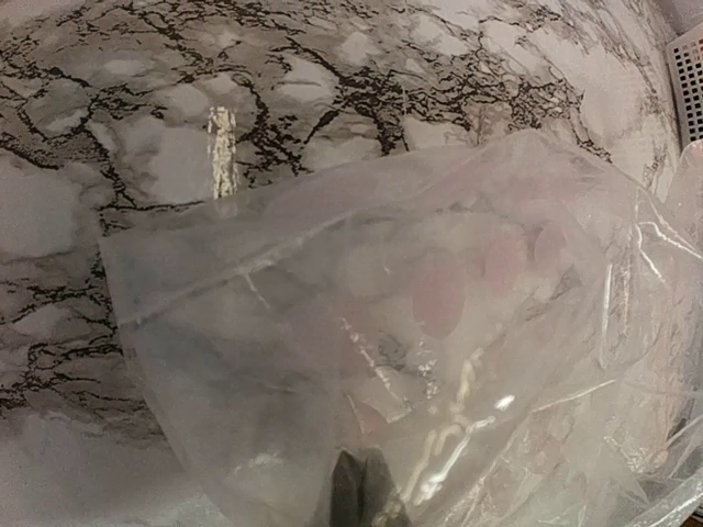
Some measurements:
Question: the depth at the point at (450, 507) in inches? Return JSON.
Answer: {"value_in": 5.3}

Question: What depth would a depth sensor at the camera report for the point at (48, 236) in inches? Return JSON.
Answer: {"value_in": 2.8}

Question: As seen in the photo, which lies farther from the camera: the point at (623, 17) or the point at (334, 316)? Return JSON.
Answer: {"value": "point at (623, 17)"}

